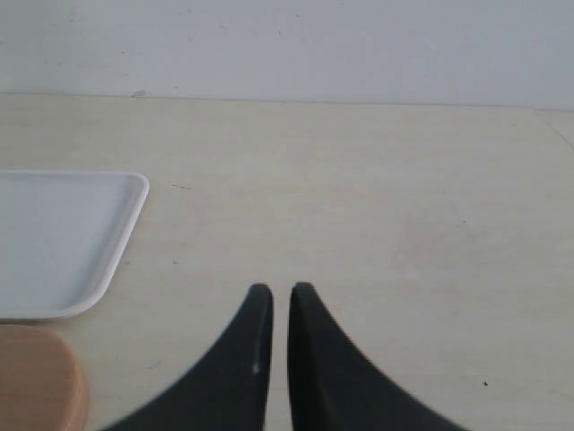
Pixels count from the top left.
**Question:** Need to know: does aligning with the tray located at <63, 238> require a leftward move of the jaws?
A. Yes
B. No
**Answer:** A. Yes

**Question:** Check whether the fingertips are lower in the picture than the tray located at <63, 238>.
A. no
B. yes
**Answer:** B. yes

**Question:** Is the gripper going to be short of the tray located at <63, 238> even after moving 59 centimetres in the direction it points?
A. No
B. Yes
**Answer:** A. No

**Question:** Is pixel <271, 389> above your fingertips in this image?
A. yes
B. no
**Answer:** B. no

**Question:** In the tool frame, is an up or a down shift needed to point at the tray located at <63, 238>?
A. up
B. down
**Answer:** B. down

